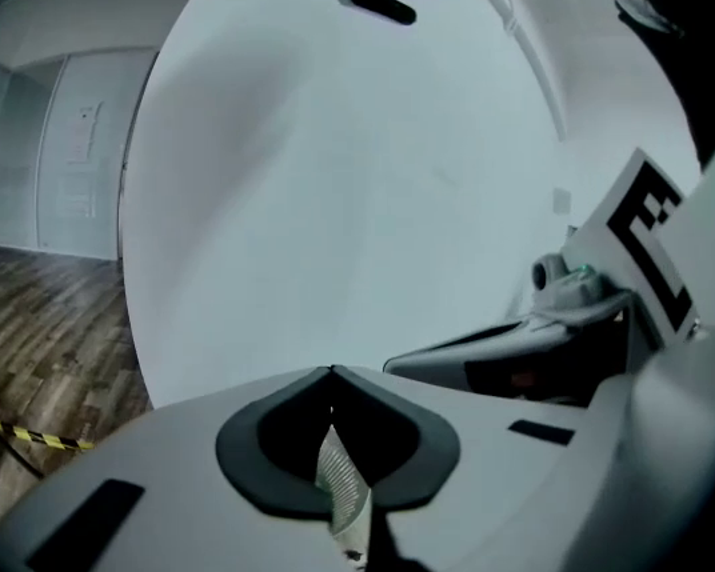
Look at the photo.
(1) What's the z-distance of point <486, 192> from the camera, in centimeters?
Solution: I'd estimate 63.6 cm.
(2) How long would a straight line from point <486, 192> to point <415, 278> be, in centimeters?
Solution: roughly 43.6 cm
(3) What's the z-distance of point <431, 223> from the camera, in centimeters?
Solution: Somewhere near 53.2 cm.
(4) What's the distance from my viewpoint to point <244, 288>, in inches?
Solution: Around 13.4 in.
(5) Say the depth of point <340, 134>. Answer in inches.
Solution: The depth is 12.5 in.
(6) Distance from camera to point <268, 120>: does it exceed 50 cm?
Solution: No.
